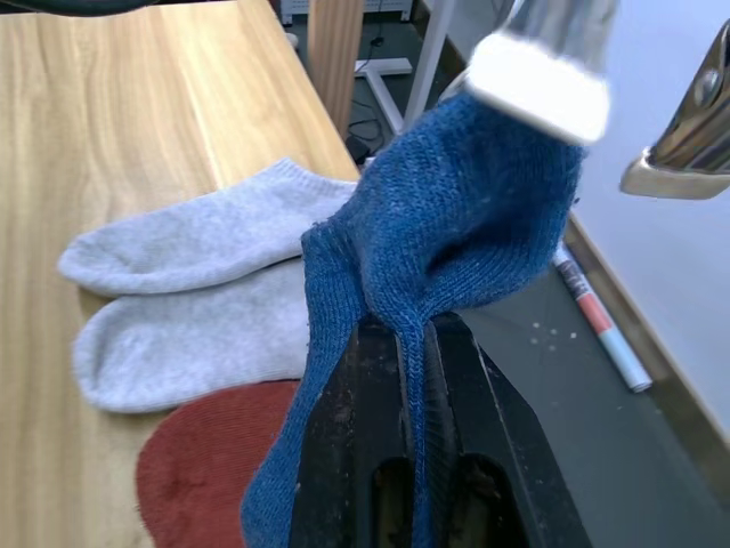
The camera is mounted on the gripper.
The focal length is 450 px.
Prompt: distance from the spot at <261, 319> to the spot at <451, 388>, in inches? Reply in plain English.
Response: In the real scene, the spot at <261, 319> and the spot at <451, 388> are separated by 8.5 in, point to point.

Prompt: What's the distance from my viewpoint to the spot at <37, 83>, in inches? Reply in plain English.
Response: From where the picture was taken, the spot at <37, 83> is about 14.2 in away.

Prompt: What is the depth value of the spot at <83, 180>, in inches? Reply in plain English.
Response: Along the camera's viewing axis, the spot at <83, 180> is 12.4 in out.

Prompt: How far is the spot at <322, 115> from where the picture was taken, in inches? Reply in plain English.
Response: The spot at <322, 115> lies at roughly 15.3 in from the camera.

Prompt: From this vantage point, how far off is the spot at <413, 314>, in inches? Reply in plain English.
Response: In camera coordinates, the spot at <413, 314> has a depth of 3.5 in.

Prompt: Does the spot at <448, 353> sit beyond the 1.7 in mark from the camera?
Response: yes

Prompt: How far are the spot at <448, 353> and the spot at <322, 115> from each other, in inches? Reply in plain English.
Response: In the real scene, the spot at <448, 353> and the spot at <322, 115> are separated by 13.8 in, point to point.

